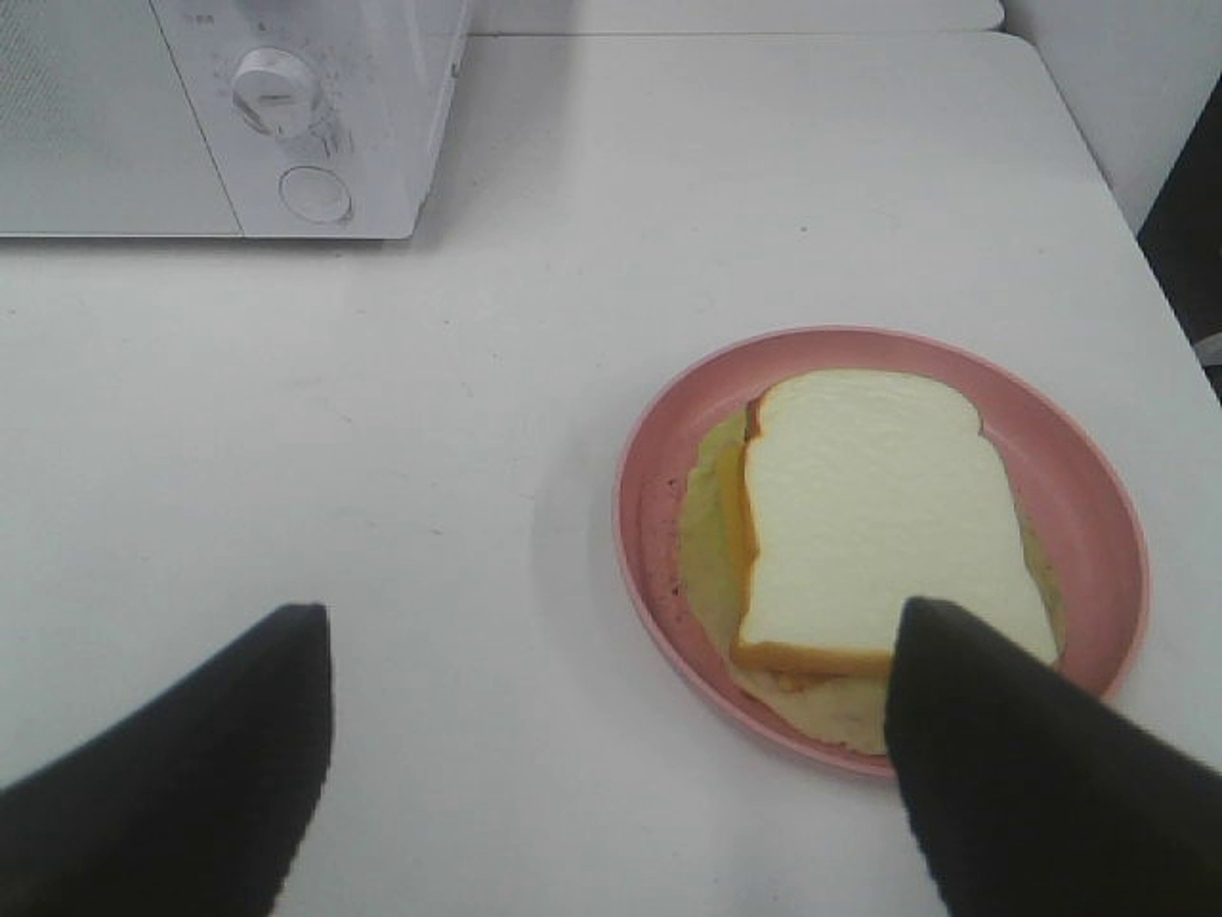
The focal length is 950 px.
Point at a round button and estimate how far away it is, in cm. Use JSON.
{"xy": [316, 195], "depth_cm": 50.0}
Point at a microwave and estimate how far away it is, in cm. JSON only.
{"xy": [256, 119], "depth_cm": 44.8}
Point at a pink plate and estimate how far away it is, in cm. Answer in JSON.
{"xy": [1075, 501], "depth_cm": 41.0}
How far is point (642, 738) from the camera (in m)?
0.355
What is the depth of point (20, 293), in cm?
52.5
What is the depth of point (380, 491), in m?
0.432
